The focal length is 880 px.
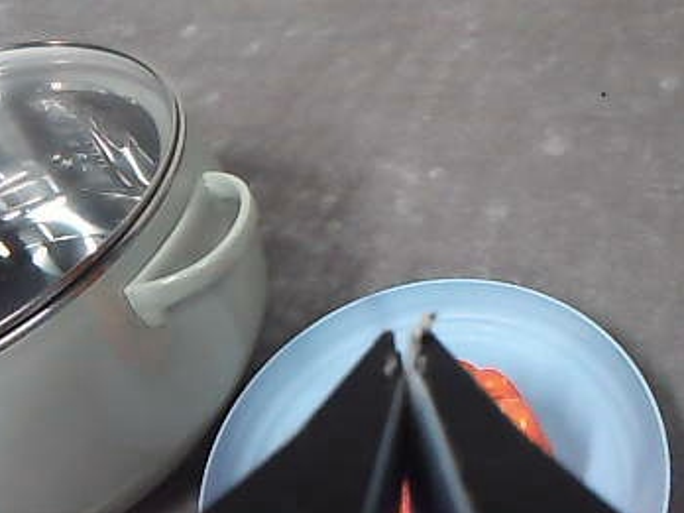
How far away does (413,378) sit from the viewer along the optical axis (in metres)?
0.11

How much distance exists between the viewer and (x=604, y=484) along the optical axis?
1.228 ft

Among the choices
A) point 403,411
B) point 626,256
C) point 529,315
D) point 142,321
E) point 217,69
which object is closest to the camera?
point 403,411

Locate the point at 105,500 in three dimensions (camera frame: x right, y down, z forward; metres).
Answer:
(-0.099, 0.102, 0.394)

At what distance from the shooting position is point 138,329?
36.9 centimetres

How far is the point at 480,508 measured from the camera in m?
0.08

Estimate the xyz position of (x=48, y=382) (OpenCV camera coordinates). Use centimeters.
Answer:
(-11.0, 4.7, 34.9)

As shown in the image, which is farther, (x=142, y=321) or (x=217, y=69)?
(x=217, y=69)

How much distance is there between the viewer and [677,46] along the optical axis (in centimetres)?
55.8

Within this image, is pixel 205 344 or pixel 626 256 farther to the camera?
pixel 626 256

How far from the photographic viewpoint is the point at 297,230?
1.755 feet

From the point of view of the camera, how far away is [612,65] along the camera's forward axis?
0.56 metres

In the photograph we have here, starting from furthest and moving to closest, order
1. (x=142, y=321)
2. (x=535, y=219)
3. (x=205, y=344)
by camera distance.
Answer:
(x=535, y=219), (x=205, y=344), (x=142, y=321)

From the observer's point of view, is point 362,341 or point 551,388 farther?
point 362,341

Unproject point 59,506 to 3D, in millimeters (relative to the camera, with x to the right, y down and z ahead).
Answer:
(-114, 101, 382)

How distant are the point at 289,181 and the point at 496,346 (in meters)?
0.20

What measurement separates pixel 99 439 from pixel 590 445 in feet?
0.68

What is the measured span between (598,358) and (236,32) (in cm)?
44.3

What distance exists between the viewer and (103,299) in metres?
0.35

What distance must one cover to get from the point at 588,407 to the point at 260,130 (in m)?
0.32

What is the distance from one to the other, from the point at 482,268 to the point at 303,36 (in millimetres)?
297

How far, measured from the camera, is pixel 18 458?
359mm

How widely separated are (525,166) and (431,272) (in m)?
0.09
